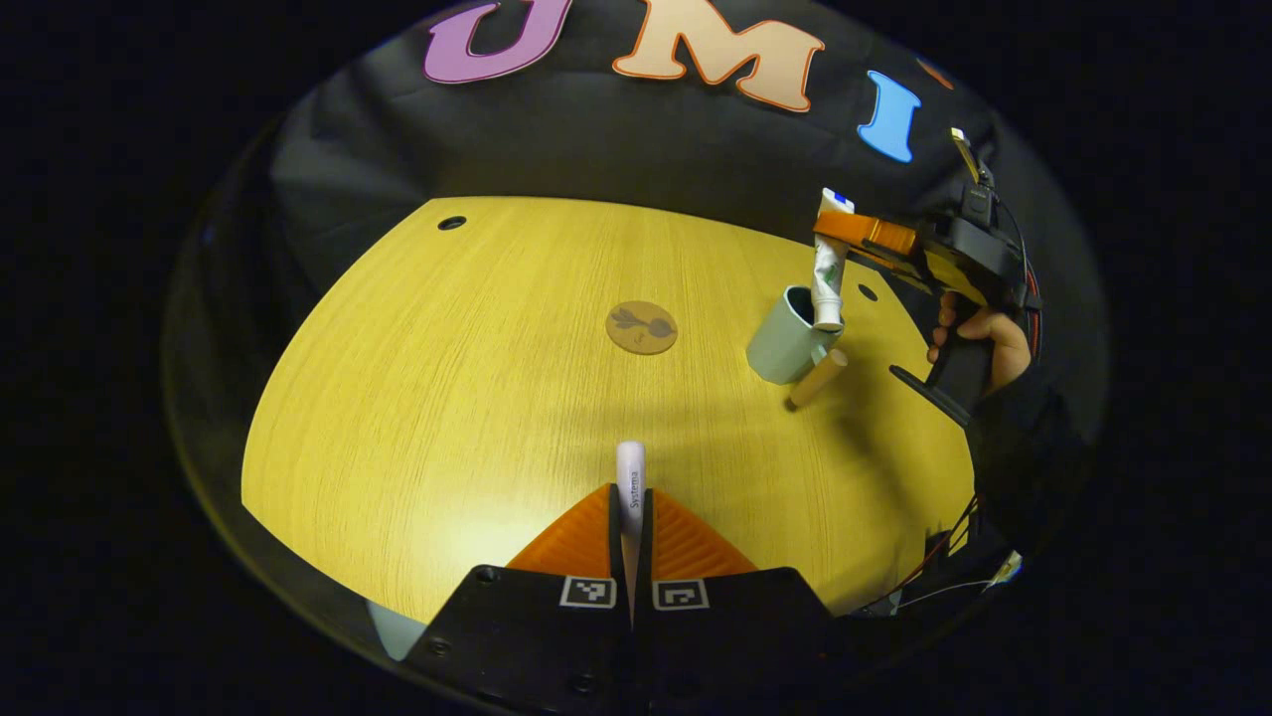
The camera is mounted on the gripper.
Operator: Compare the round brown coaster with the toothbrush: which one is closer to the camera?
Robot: the toothbrush
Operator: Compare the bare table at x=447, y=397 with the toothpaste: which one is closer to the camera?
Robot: the toothpaste
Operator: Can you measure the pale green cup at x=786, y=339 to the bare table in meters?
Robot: ~0.326m
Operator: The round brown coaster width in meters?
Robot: ~0.082m
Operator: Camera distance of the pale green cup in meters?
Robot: ~0.279m
